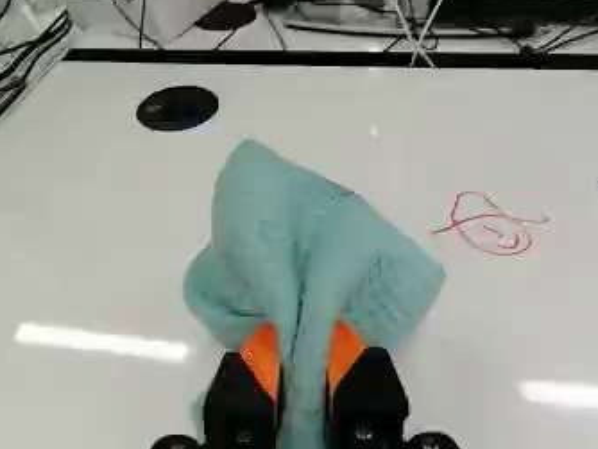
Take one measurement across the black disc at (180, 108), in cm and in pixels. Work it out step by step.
Actual size ≈ 8.5 cm
Endpoints: (138, 108), (217, 108)
Apparent size = 217 - 138 = 79 px
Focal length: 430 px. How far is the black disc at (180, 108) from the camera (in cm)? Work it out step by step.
Depth = focal length · actual size / apparent size = 430 · 8.5 / 79 = 46.3 cm
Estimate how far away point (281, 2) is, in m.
0.589
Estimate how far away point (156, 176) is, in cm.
38.9
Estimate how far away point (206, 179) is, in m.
0.384
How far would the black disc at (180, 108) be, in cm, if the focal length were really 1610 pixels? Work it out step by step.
Depth = focal length · actual size / apparent size = 1610 · 8.5 / 79 = 173.2 cm
